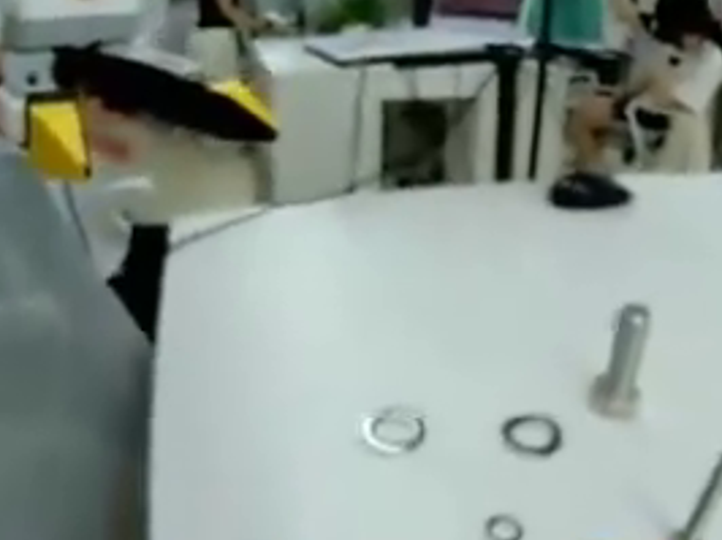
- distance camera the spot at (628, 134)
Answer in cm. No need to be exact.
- Looking through the camera, the spot at (628, 134) is about 198 centimetres away.
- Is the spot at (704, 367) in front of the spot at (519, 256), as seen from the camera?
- yes
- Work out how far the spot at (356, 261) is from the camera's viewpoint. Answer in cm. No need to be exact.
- The picture puts the spot at (356, 261) at a depth of 50 centimetres.
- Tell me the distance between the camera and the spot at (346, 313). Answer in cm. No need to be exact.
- The spot at (346, 313) has a depth from the camera of 42 centimetres.
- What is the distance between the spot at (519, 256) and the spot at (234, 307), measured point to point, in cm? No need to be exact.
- Measured in 3D, the distance from the spot at (519, 256) to the spot at (234, 307) is 25 centimetres.
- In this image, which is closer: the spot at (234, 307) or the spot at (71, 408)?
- Between the spot at (234, 307) and the spot at (71, 408), the one more in the foreground is the spot at (71, 408).
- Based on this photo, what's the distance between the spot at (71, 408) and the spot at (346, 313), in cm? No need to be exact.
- The distance separating the spot at (71, 408) and the spot at (346, 313) is roughly 21 centimetres.
